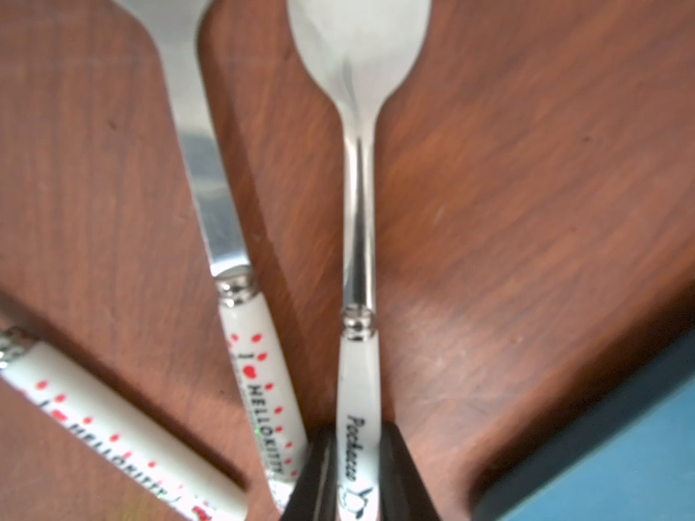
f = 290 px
**Question:** what is the distance from camera to pixel (x=531, y=486) minus the distance to pixel (x=684, y=121)
(in centimetres)
**Answer:** 3.1 cm

**Question:** If I'm looking through this camera, how far away is pixel (x=372, y=191) in centimetres?
**Answer:** 5.9 cm

**Question:** distance camera pixel (x=442, y=304)
(in centimetres)
**Answer:** 7.1 cm

**Question:** Estimate how far pixel (x=684, y=121) lies from pixel (x=335, y=157) in the physical scene. (in centimetres)
**Answer:** 6.7 cm

**Question:** What's the distance from my viewpoint to pixel (x=689, y=313) in centimetres?
**Answer:** 7.0 cm

